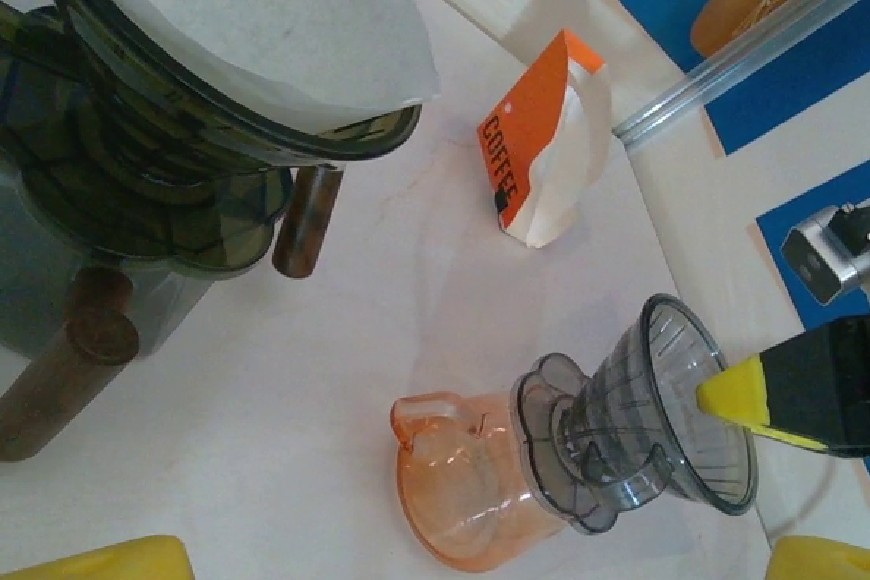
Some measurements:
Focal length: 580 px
Q1. Turning the picture a quarter turn counterclockwise, is the filter @ (295, 51) then above or below the cup @ (462, 498)?
A1. below

Q2. If someone denied that the dripper @ (645, 425) is nearer the camera than the filter @ (295, 51), would they be right or wrong?
A2. right

Q3. Of the dripper @ (645, 425) or the cup @ (462, 498), which one would someone be wrong to call the one on the right in this photo?
A3. the cup

Q4. Looking from the bottom of the picture upward, is the filter @ (295, 51) seen later than the dripper @ (645, 425)?
A4. yes

Q5. Does dragging the filter @ (295, 51) leftward take it away from the middle of the image?
A5. yes

Q6. If the gripper moved left, as seen from its wrist camera, would that carry it toward the dripper @ (645, 425)?
A6. no

